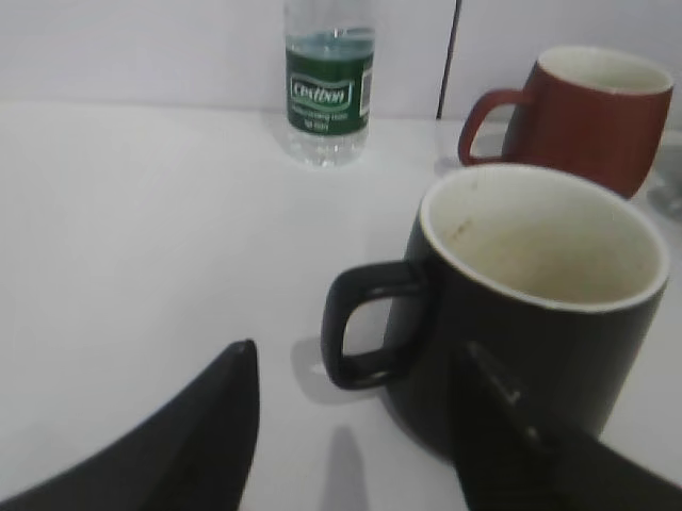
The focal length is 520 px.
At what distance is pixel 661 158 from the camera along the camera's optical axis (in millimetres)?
408

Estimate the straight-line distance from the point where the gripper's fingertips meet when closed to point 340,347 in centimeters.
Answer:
6.1

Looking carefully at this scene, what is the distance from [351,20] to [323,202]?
113 millimetres

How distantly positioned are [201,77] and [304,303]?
25.6 cm

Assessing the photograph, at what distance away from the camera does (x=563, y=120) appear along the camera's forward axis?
0.31 m

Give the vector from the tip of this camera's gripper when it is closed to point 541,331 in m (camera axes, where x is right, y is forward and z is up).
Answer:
(0.056, 0.031, 0.005)

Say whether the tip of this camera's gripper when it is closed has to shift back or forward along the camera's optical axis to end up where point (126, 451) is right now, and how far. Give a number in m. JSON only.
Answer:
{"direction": "back", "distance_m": 0.046}

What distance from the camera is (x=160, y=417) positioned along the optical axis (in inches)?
3.31

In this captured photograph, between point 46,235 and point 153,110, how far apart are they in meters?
0.18

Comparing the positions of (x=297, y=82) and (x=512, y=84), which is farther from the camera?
(x=512, y=84)

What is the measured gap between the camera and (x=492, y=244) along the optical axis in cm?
22.3

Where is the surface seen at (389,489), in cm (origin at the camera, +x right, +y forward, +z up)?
(1.7, 18.6, -8.8)

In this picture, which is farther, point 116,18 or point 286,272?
point 116,18

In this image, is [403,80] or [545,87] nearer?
[545,87]

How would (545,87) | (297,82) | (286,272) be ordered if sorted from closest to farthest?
(286,272)
(545,87)
(297,82)

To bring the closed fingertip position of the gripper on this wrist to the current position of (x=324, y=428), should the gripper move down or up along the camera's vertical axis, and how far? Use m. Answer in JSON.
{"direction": "down", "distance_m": 0.042}

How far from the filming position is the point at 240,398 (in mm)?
101

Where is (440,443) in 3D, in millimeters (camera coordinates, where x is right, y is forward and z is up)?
(36, 193, -75)

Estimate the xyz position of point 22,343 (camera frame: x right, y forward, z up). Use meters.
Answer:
(-0.140, 0.232, -0.046)

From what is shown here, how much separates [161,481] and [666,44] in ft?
1.59

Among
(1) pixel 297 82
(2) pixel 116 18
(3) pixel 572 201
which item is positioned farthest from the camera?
(2) pixel 116 18

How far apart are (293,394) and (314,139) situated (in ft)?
0.64

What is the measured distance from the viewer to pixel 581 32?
0.41 metres

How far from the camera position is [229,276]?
275 millimetres

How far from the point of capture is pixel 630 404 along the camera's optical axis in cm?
22.0

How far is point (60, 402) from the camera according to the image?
0.21 meters
